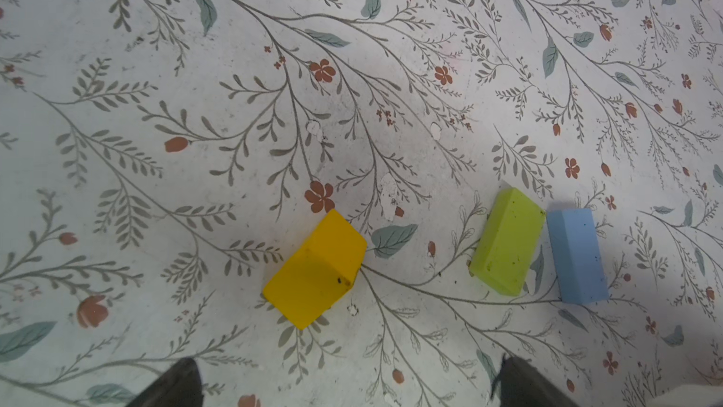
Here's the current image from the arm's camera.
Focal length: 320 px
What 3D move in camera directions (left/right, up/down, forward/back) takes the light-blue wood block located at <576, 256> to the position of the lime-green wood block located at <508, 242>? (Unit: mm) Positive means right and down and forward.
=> (-56, -11, -17)
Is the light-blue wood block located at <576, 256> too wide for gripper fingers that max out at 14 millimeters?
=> Yes.
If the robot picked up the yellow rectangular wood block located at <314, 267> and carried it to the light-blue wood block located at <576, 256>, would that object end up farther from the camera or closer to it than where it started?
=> farther
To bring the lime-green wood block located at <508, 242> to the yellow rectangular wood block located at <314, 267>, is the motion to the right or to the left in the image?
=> left
